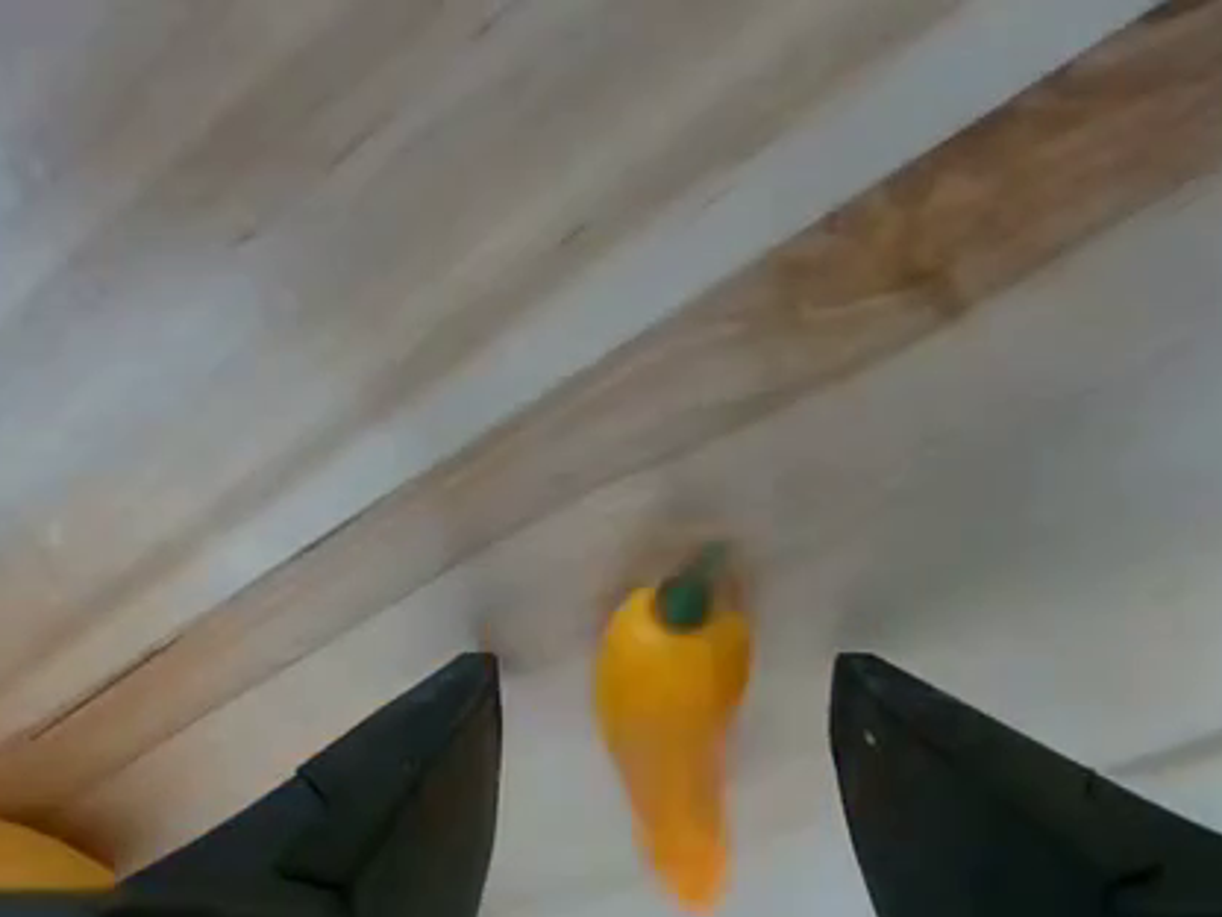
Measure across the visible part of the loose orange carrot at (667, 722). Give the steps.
Physical size: about 1.6 cm
Opposite edges: (598, 715), (729, 729)
Size in the image = sqrt((729 - 598)^2 + (729 - 715)^2) = 132 px
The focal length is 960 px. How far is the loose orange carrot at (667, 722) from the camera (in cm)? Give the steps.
Distance from the camera = focal length * physical size / size in the image = 960 * 1.6 / 132 = 11.6 cm
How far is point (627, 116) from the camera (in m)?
0.07
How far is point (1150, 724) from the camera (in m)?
0.14
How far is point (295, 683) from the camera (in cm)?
12.2
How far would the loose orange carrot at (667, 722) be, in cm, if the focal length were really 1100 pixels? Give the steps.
Distance from the camera = focal length * physical size / size in the image = 1100 * 1.6 / 132 = 13.3 cm
